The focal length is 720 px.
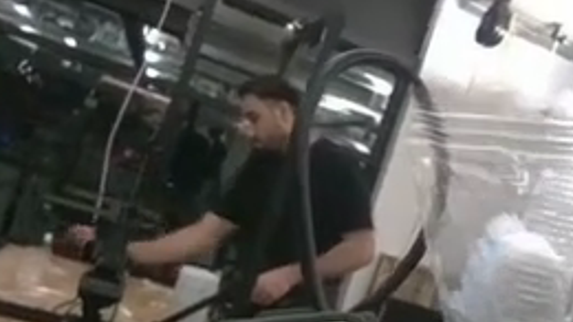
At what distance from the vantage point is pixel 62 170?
15.426 feet

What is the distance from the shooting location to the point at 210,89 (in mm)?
4961

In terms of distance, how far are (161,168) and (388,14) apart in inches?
74.83

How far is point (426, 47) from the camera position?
16.568 feet

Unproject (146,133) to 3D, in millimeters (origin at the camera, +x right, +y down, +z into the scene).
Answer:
(-844, -163, 4773)

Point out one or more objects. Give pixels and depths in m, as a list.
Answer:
- wrapped brush (512, 312): 0.079 m

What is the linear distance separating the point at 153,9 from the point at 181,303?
2942 mm

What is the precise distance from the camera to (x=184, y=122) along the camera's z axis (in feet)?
15.704

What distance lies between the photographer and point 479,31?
4839 millimetres

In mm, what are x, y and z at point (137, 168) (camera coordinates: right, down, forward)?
(-883, 57, 4677)

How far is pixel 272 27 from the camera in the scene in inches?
199.13

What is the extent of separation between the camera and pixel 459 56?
4.902 m

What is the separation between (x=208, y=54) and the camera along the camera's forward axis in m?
4.996
